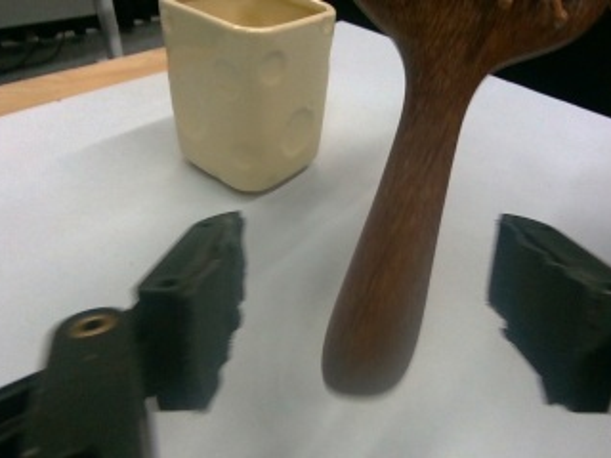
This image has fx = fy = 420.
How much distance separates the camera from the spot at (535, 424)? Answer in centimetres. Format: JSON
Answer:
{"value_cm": 18.3}
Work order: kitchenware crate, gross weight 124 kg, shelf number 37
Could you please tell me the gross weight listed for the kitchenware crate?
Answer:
124 kg
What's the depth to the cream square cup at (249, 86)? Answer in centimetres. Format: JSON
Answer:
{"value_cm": 22.7}
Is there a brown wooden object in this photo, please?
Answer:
Yes, there is a brown wooden object in the photo.
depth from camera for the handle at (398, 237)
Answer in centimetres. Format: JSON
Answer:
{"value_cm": 12.0}
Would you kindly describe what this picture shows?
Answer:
A dark brown wooden utensil with a smooth handle and a cream cup with round dimples are seen on a white surface, with black gripper fingers on either side.
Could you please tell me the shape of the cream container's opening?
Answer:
Square with rounded corners
